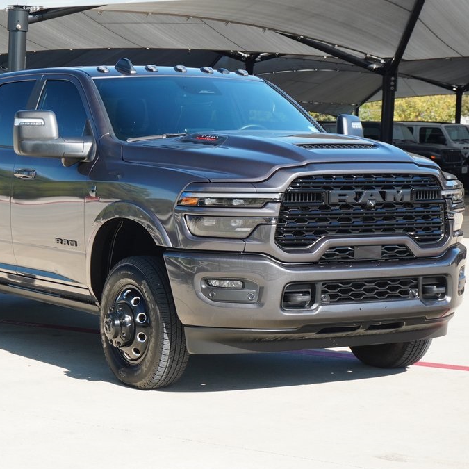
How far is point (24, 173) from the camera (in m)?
9.881
